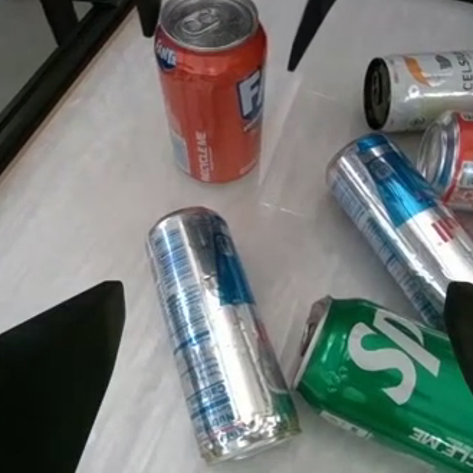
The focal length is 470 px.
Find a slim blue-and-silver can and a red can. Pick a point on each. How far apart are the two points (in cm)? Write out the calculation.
Slim blue-and-silver can: pixel (430, 252), depth ≈ 26.5 cm
Red can: pixel (210, 36), depth ≈ 24.7 cm
Difference in the image plane ≈ 17.1 cm
Depth difference = 26.5 - 24.7 = 1.8 cm
Straight-line distance = √(difference in the image plane² + depth difference²) = √(17.1² + 1.8²) = 17.2 cm
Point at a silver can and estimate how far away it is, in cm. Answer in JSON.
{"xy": [236, 391], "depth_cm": 21.8}
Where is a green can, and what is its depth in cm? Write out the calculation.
Location: (380, 380)
Edges: (388, 444), (437, 330)
Size in the image = √((437 - 388)² + (444 - 330)²) = 124 px
Actual size ≈ 5.9 cm
Depth = focal length · actual size / size in the image = 470 · 5.9 / 124 = 22.4 cm
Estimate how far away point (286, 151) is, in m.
0.358
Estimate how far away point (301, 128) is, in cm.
37.0
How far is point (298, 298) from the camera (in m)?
0.296
